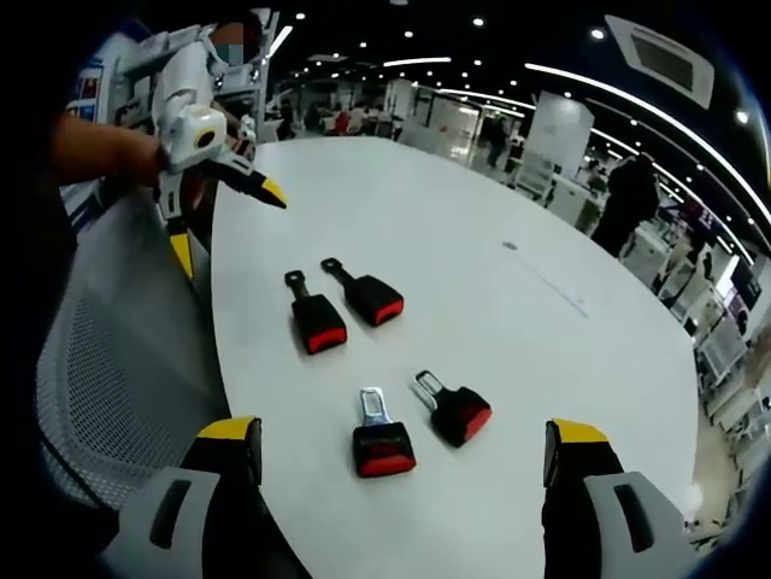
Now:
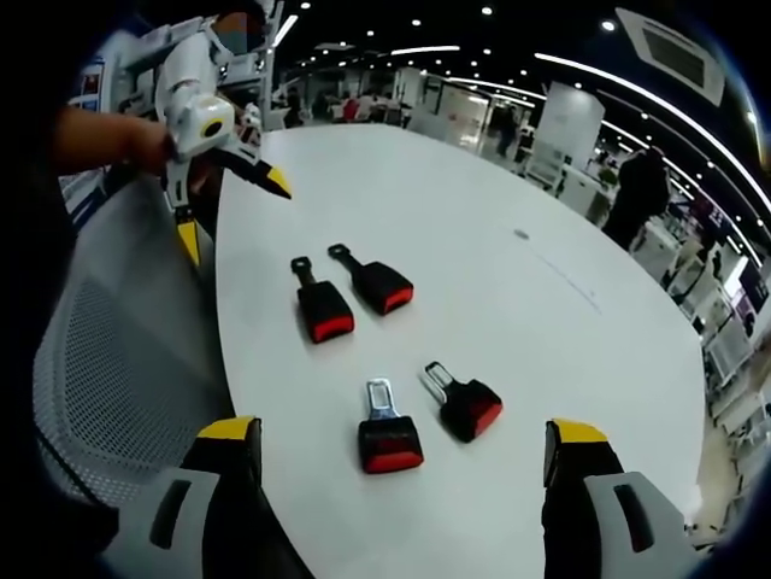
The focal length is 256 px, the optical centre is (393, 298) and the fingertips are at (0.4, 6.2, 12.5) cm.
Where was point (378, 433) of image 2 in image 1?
[372, 439]
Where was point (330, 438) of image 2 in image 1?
[326, 444]
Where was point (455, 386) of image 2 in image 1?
[445, 393]
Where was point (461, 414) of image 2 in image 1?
[452, 419]
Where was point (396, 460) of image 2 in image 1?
[390, 464]
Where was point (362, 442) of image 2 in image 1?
[356, 447]
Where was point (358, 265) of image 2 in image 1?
[350, 279]
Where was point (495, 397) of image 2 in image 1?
[484, 403]
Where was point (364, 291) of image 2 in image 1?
[356, 303]
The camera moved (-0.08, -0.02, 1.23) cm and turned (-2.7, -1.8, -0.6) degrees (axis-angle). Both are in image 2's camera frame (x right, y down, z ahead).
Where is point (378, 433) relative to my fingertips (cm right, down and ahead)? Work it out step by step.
Match in image 1: (372, 439)
Lens distortion: too large to triangulate
Depth by eye: about 19.1 cm
Right of the camera: about -1.2 cm
Down from the camera: about 11.2 cm
From the fingertips = (right, down, depth) - fingertips = (-1.2, 11.2, 19.1) - (0.4, 6.2, 12.5) = (-1.6, 5.0, 6.6) cm
Between the fingers? no
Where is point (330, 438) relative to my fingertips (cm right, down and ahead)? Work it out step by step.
Match in image 1: (326, 444)
Lens distortion: too large to triangulate
Depth by eye: about 20.2 cm
Right of the camera: about -5.7 cm
Down from the camera: about 12.7 cm
From the fingertips = (right, down, depth) - fingertips = (-5.7, 12.7, 20.2) - (0.4, 6.2, 12.5) = (-6.1, 6.5, 7.7) cm
Between the fingers? no
